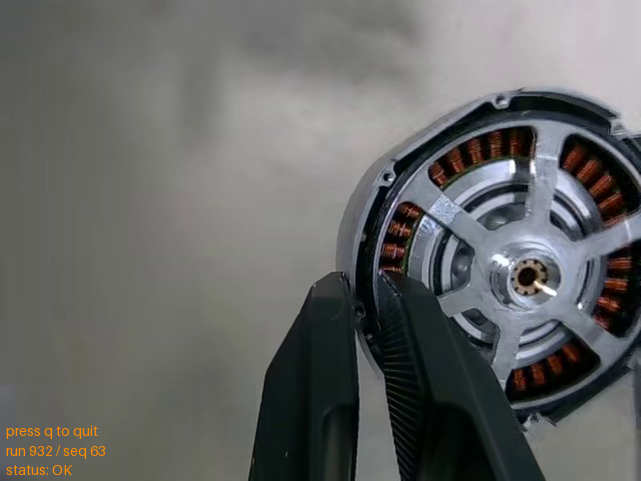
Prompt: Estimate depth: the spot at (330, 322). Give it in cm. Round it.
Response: 7 centimeters

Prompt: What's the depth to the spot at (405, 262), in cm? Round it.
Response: 11 centimeters

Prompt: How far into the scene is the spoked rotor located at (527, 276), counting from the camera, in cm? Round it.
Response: 10 centimeters

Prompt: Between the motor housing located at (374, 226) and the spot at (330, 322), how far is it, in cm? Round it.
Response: 4 centimeters

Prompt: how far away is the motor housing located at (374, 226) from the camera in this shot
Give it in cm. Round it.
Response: 10 centimeters

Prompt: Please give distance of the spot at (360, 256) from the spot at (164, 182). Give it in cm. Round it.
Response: 8 centimeters

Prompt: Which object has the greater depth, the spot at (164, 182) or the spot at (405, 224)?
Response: the spot at (164, 182)

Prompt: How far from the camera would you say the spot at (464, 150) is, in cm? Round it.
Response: 10 centimeters

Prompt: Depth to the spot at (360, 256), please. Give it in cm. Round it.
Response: 11 centimeters

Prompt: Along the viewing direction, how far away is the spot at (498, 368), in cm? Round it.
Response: 10 centimeters

